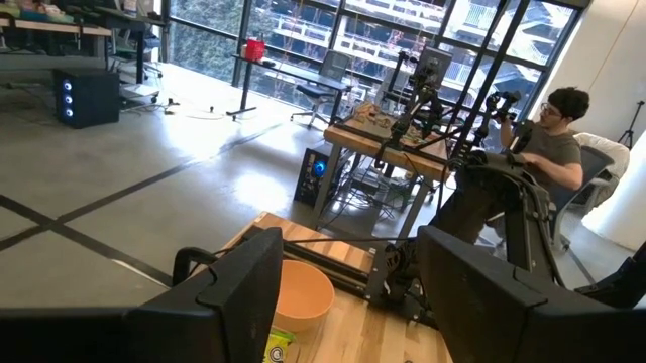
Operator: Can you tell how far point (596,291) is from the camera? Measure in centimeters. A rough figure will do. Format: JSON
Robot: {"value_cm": 59}
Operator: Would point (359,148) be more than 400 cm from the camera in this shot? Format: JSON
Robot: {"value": false}
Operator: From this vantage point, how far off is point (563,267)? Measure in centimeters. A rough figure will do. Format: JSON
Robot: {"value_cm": 298}
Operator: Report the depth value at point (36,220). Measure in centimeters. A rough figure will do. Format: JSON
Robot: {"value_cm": 181}
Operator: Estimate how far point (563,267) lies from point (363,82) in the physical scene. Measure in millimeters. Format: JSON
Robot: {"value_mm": 2944}
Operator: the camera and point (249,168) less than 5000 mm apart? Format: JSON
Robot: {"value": true}
